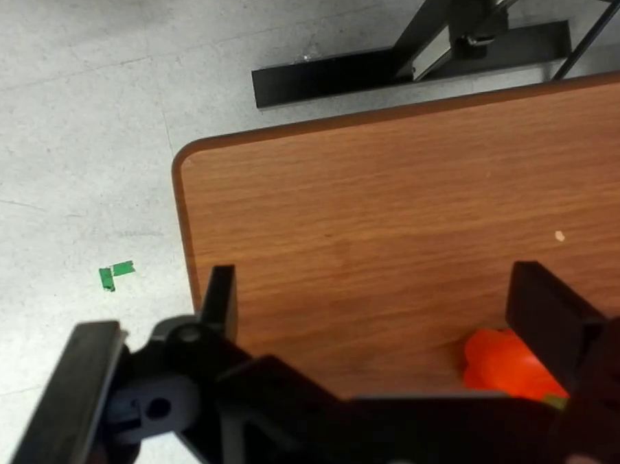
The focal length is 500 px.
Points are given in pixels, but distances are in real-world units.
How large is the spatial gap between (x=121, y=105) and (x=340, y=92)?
41.7 cm

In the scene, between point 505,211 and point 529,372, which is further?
point 505,211

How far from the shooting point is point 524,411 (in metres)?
0.095

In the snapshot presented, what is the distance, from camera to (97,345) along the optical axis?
10.5cm

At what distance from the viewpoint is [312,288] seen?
0.261 m

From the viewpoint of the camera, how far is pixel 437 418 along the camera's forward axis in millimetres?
92

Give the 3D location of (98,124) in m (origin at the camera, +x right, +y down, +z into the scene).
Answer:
(-0.405, -0.207, 0.944)

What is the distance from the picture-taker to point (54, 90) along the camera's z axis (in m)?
0.933

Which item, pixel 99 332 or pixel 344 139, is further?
pixel 344 139

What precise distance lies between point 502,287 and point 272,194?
12.8 cm

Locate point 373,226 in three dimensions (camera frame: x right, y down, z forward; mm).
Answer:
(32, -3, 260)

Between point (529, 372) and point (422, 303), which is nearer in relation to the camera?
point (529, 372)

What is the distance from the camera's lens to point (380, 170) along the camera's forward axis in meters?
0.258

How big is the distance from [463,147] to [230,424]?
0.672ft

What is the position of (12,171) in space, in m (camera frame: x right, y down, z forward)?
(-0.573, -0.117, 0.941)

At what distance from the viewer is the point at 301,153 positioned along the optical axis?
25.5 centimetres

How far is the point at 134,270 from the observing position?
0.969 metres

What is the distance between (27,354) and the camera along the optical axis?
0.968 meters

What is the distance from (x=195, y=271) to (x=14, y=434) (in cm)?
97.6

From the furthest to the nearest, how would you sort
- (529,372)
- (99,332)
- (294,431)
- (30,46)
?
(30,46) > (529,372) > (99,332) > (294,431)

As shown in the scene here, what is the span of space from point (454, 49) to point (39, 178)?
0.864 meters

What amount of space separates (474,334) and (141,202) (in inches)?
32.13

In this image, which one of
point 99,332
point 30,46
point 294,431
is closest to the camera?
point 294,431
